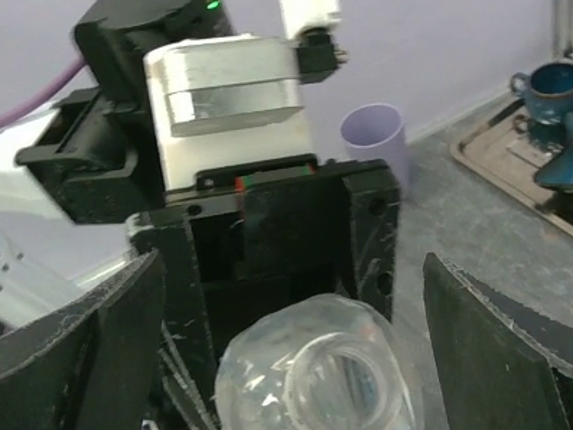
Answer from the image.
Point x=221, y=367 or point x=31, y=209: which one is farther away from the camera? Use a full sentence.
In terms of distance to the camera, between point x=221, y=367 and point x=31, y=209 the larger belongs to point x=31, y=209.
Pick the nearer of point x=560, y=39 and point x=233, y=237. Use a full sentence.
Of point x=560, y=39 and point x=233, y=237, the camera is closer to point x=233, y=237.
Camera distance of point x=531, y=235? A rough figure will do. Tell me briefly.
Along the camera's viewing axis, point x=531, y=235 is 0.69 m out.
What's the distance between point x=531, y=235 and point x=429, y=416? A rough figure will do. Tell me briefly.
The estimated distance from point x=429, y=416 to point x=531, y=235 is 0.26 m.
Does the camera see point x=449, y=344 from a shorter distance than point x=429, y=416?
Yes.
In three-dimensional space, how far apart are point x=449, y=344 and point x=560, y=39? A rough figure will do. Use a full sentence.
The vector from point x=449, y=344 to point x=560, y=39 has a length of 0.95 m.
